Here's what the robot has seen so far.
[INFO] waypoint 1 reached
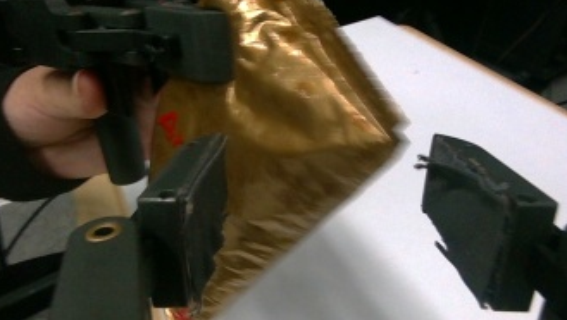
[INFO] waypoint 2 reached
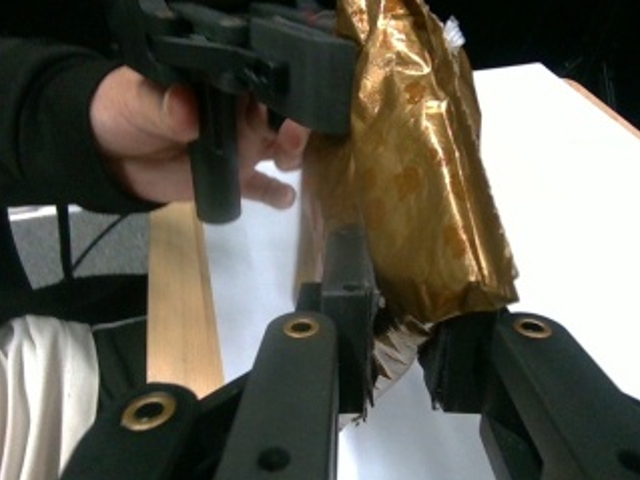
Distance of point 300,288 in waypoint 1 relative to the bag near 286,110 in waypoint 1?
23.2 cm

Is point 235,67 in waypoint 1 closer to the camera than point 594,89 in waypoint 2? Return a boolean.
true

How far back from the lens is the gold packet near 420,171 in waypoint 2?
7.9 cm

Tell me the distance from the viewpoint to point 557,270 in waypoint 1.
6.3 cm

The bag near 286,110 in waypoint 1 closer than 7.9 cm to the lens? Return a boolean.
false

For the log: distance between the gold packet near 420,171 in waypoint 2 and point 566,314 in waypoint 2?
31.1 cm

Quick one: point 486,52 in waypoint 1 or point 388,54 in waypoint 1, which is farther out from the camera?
point 486,52 in waypoint 1

